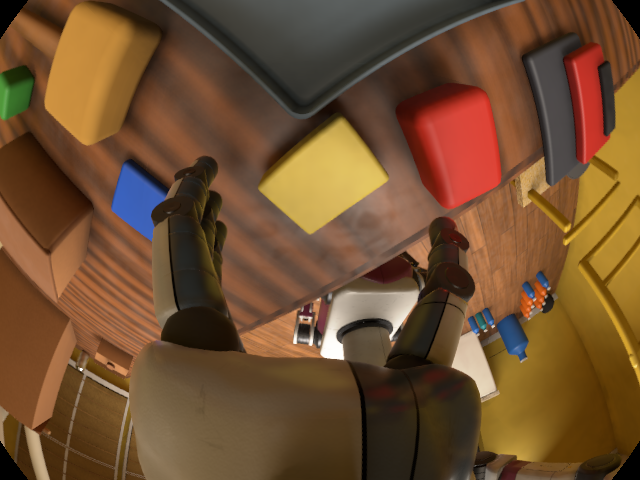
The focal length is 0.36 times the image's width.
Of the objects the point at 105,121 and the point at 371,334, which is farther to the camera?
the point at 371,334

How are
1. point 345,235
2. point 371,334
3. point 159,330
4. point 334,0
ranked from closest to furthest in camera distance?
point 334,0, point 345,235, point 159,330, point 371,334

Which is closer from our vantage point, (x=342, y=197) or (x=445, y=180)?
(x=445, y=180)

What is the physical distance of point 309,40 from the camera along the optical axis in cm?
10.9

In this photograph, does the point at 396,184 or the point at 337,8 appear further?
the point at 396,184

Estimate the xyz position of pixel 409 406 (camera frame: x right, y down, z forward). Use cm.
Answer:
(1.4, 2.6, 2.7)

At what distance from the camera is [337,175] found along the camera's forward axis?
0.153 meters

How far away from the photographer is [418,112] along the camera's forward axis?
0.108 meters

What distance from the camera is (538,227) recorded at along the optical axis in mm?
1170

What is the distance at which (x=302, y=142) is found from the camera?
146 mm

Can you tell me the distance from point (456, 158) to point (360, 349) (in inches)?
24.02

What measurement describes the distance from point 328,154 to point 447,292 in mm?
110

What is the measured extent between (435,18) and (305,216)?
0.615 ft

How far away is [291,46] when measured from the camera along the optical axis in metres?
0.112

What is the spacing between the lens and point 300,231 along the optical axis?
214 millimetres

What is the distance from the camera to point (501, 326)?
2055mm

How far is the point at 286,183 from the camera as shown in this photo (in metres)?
0.155

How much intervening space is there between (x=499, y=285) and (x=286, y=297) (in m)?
2.140

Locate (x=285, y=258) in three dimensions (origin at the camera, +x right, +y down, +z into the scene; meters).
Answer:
(-0.036, 0.019, 0.235)

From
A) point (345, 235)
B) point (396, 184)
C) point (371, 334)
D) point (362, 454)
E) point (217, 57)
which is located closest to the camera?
point (362, 454)

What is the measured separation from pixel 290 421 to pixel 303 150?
14.4 cm

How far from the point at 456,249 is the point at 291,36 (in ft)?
0.542

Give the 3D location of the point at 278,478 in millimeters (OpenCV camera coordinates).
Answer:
(-5, 30, 17)
